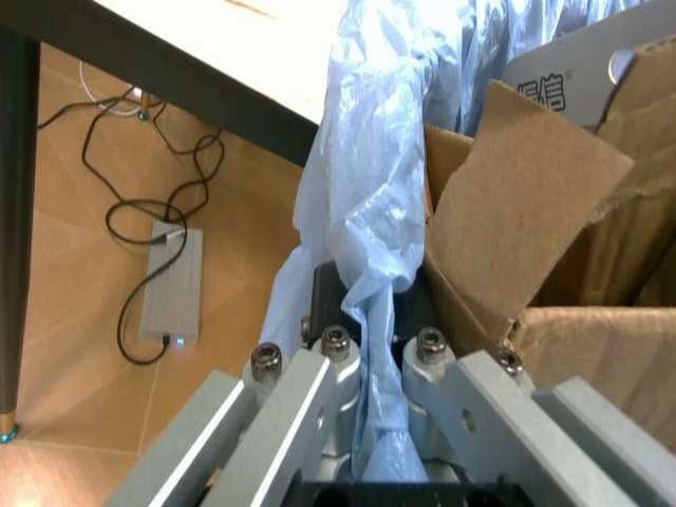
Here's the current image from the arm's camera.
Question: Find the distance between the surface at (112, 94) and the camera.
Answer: It's roughly 113.6 centimetres from the lens.

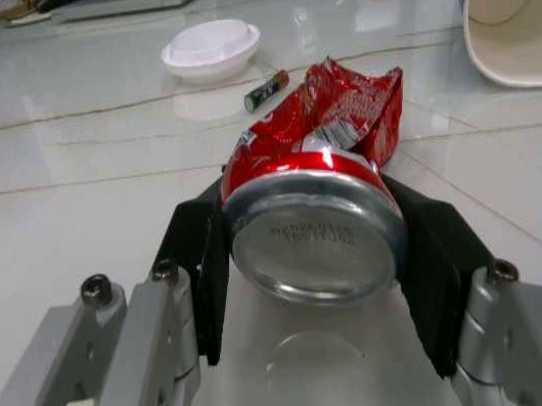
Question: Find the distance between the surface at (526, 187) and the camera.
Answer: It's roughly 15.3 centimetres from the lens.

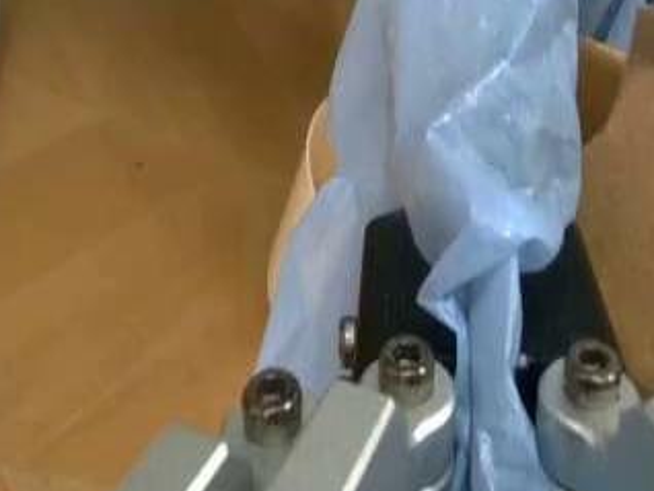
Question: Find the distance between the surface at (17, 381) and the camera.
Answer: It's roughly 87.5 centimetres from the lens.

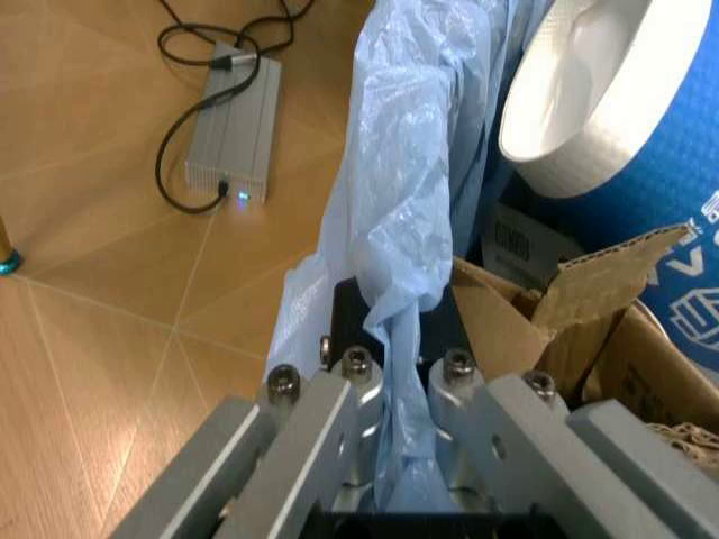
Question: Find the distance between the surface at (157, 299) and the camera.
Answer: It's roughly 56.6 centimetres from the lens.

